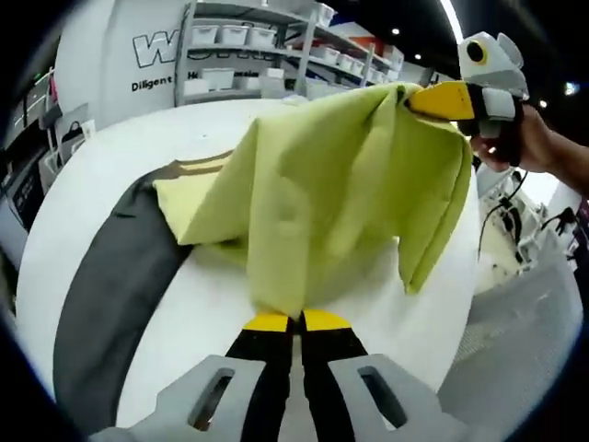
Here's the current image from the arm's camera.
<question>How far do you reckon pixel <432, 215> is from pixel <387, 196>, in metres?</question>
<answer>0.039</answer>
<question>Is pixel <206, 369> farther from the camera than pixel <387, 196>, or is it the other way around?</question>
<answer>pixel <387, 196></answer>
<question>I'm trying to figure out if pixel <248, 140> or pixel <428, 263> is closer to the camera. Which?</question>
<answer>pixel <248, 140></answer>
<question>Okay, pixel <432, 215> versus pixel <433, 330>: which one's closer to the camera?</question>
<answer>pixel <432, 215></answer>
<question>How far would I have to move to get from pixel <206, 369> to pixel <433, 330> in a straight line, in metres?</question>
<answer>0.204</answer>
